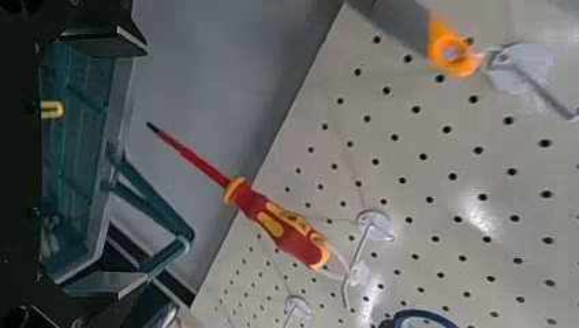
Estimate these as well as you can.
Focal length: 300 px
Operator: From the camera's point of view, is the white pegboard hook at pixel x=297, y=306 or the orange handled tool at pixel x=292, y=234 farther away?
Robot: The white pegboard hook.
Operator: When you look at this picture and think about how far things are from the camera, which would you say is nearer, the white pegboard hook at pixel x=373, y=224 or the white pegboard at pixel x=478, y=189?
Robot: The white pegboard.
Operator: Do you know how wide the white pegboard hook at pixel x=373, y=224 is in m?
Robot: Around 0.031 m.
